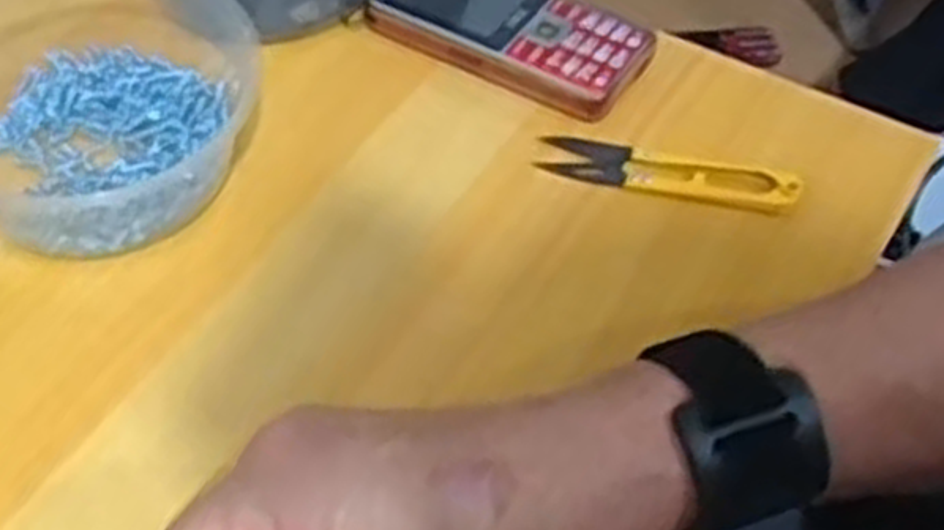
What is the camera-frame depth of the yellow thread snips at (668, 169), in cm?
51.7
